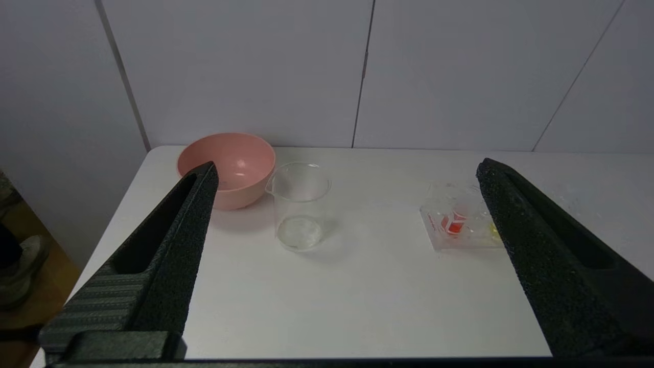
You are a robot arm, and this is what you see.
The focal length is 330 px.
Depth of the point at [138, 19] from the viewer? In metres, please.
Around 0.486m.

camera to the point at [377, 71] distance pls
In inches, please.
22.4in from the camera.

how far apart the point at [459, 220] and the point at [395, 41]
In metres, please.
Straight line: 0.299m.

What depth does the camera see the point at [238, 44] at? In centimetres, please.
That's 52.2cm.

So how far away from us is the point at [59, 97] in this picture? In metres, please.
Looks like 0.556m.

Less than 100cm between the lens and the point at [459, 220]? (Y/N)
Y

